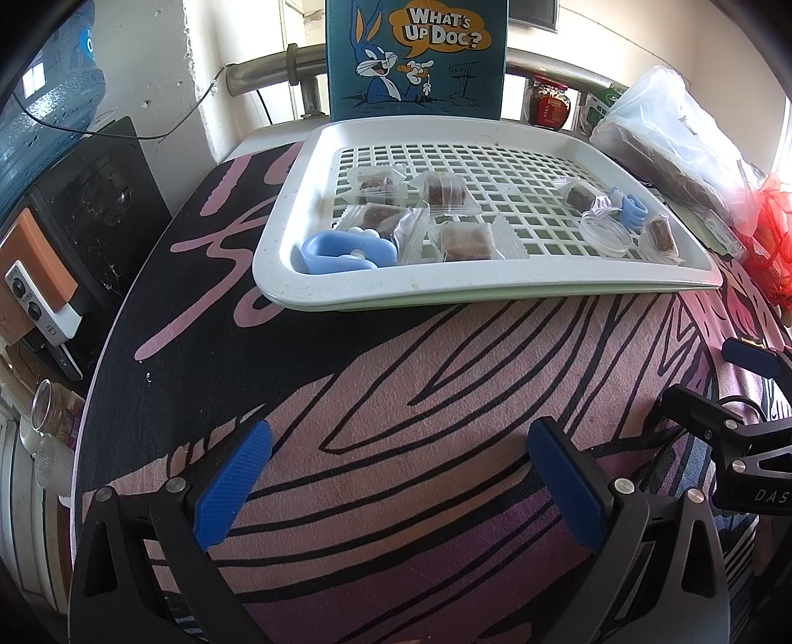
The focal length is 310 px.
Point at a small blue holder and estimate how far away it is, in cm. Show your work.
Location: (322, 251)
Edges: (302, 255), (394, 244)
Size in the image = √((394 - 302)² + (255 - 244)²) = 93 px
Real size ≈ 4.1 cm
Distance = focal length · real size / size in the image = 310 · 4.1 / 93 = 13.7 cm
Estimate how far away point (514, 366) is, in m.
0.129
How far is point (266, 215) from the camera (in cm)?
20.3
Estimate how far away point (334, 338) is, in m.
0.138
